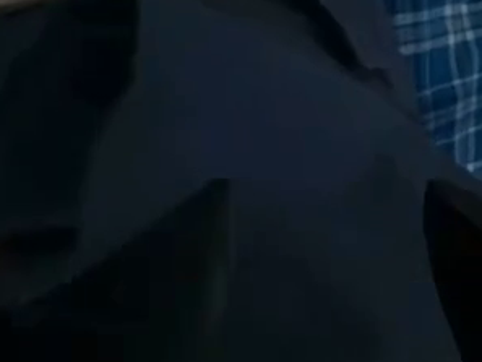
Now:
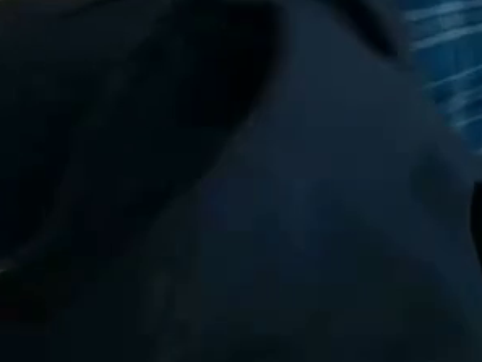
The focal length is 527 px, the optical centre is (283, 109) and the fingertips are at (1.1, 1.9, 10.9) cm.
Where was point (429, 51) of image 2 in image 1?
[424, 55]
